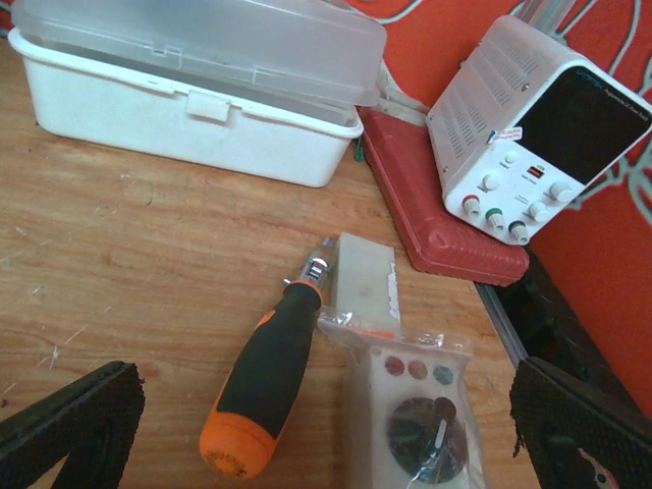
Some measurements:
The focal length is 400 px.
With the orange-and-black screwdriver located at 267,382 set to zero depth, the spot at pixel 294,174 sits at 17.8 centimeters.
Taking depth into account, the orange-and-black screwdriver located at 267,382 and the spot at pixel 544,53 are 30.3 centimeters apart.
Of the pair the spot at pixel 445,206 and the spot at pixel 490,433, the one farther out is the spot at pixel 445,206.
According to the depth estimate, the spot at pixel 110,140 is 32.0 centimeters from the camera.
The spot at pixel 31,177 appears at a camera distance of 27.6 centimeters.
